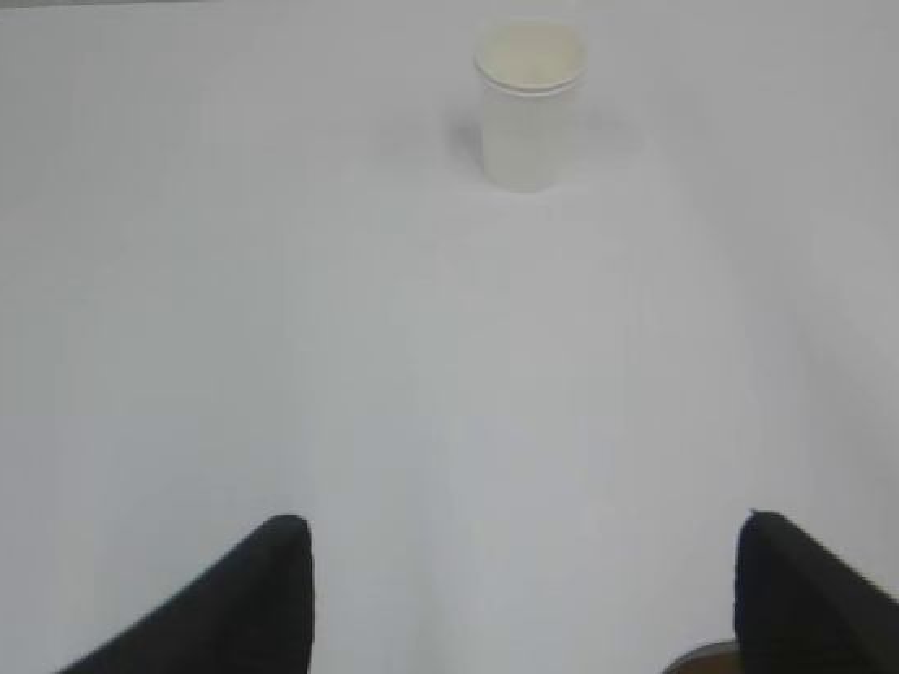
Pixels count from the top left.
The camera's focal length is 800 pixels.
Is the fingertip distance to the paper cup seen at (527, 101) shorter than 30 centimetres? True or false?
False

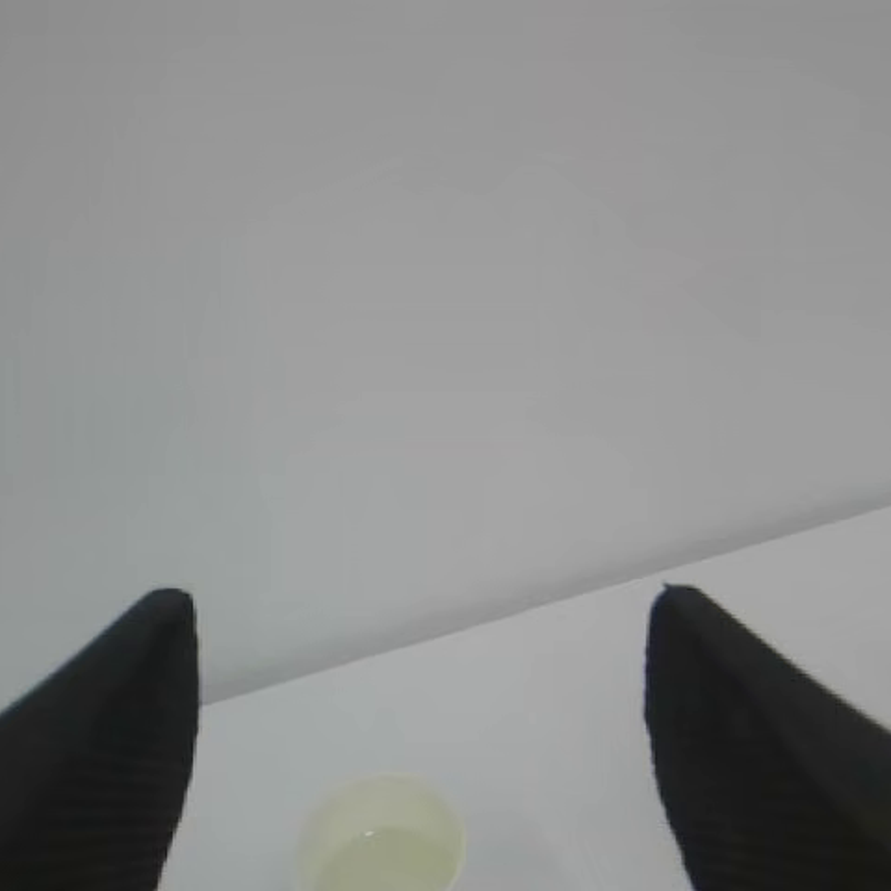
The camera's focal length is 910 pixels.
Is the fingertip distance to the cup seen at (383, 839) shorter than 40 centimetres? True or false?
True

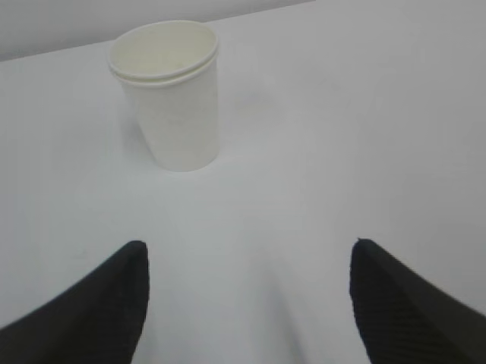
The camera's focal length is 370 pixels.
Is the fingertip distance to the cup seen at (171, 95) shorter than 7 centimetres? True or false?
False

